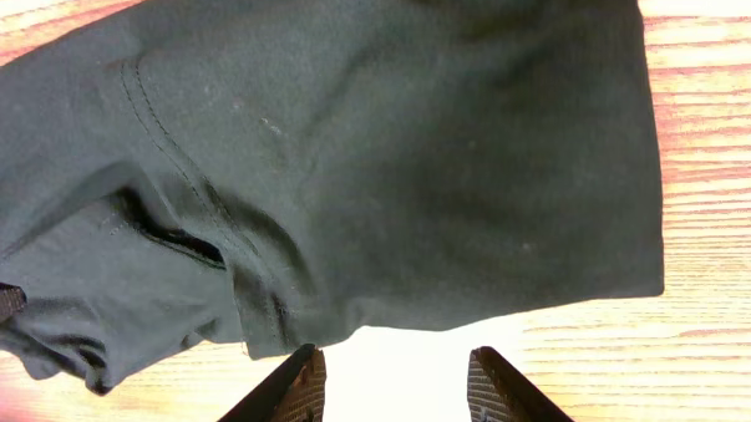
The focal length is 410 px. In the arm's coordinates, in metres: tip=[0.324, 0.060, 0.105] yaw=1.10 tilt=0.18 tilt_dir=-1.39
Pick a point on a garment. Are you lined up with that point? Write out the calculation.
Garment: pixel (305, 168)
Spot straight below the gripper: (430, 173)
Error right in the image ≈ -0.060 m
Error up in the image ≈ -0.001 m
Image right, in the arm's axes = (cos(yaw), sin(yaw)) = (cos(1.10), sin(1.10)) = (0.454, 0.891)
Image up, in the arm's axes = (-sin(yaw), cos(yaw)) = (-0.891, 0.454)
Move = error right × image right + error up × image up = -0.060 × (0.454, 0.891) + (-0.001) × (-0.891, 0.454) = (-0.026, -0.054) m
New position = tip + move = (0.324, 0.060) + (-0.026, -0.054) = (0.298, 0.006) m
Length of the move = √((-0.026)² + (-0.054)²) = 0.060 m
Lined up (within 0.02 m)? 0.060 ≥ 0.02, so no
